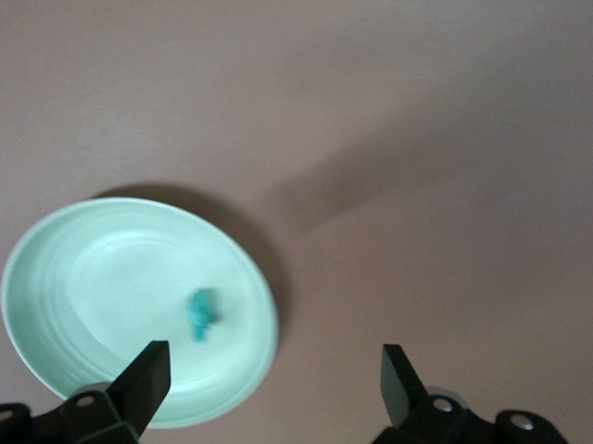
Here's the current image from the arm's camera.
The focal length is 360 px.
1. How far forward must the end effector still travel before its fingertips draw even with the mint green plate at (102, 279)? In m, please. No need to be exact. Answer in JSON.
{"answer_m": 0.11}
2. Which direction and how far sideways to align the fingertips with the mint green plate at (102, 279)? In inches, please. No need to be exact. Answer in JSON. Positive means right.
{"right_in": -6}
